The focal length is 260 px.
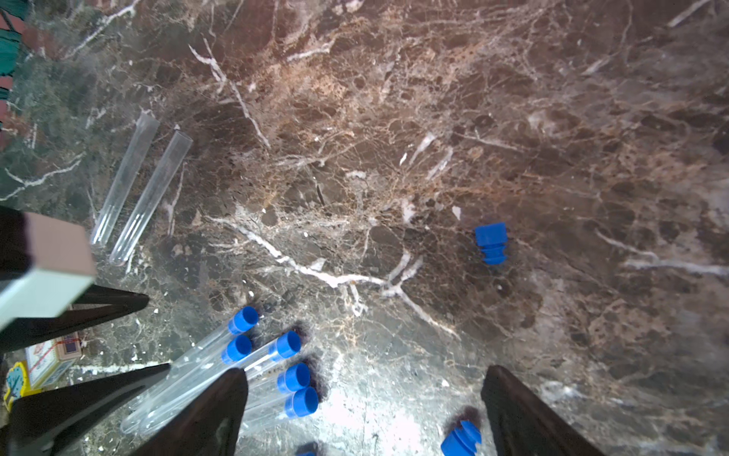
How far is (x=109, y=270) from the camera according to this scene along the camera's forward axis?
28.0cm

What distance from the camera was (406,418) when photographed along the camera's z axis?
0.16m

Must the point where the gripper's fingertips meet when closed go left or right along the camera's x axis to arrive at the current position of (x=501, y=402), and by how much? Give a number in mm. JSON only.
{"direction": "right", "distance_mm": 44}

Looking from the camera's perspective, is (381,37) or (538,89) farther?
(381,37)

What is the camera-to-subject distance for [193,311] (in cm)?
23.0

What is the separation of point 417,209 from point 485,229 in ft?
0.14

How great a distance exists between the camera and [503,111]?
0.16m

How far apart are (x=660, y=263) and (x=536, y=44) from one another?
0.13 meters

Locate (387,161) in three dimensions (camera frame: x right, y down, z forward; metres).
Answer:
(0.019, -0.048, 0.180)

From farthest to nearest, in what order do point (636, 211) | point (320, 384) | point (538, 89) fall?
point (320, 384), point (538, 89), point (636, 211)

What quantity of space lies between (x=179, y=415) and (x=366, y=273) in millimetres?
121

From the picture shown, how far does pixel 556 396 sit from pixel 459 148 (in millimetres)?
139

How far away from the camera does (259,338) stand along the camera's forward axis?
0.20 m

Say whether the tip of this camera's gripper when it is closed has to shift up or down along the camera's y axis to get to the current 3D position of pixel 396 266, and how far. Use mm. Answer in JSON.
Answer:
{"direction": "up", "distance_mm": 30}

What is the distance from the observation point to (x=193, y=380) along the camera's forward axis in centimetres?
21.7

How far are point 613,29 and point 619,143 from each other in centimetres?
6.1

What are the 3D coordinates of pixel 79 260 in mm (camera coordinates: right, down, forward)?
(-118, 10, 107)

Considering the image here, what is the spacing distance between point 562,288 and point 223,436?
16.6 centimetres

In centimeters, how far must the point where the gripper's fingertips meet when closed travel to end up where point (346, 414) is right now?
9.9

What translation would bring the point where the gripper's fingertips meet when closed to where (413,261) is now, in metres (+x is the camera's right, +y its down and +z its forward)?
(0.034, -0.034, 0.071)

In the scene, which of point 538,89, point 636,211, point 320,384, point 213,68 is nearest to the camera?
point 636,211

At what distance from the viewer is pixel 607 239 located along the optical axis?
133 millimetres

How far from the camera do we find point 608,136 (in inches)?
5.40

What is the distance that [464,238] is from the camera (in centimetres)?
15.7

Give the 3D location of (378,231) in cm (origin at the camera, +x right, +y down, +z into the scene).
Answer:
(1.2, -0.2, 17.7)

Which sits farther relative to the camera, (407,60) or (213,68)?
(213,68)

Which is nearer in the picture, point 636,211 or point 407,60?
point 636,211
